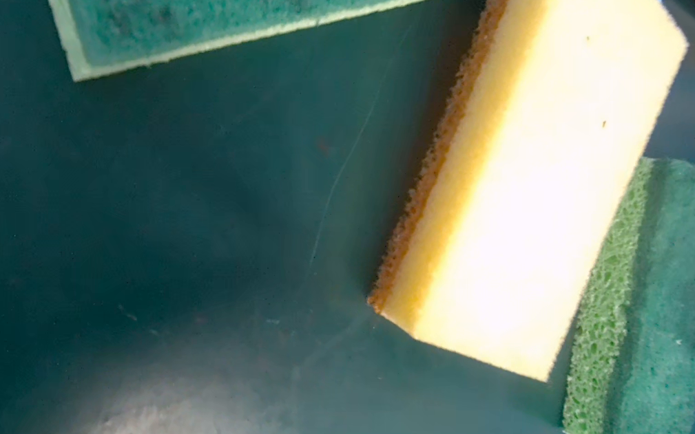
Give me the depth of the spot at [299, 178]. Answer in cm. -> 12 centimetres
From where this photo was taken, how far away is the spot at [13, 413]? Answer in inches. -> 3 inches
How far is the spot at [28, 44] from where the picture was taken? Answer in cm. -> 8 centimetres
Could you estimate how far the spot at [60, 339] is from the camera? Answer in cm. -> 9 centimetres
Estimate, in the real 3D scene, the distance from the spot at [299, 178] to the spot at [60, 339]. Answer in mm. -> 68 millimetres
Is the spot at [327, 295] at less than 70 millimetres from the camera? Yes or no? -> No
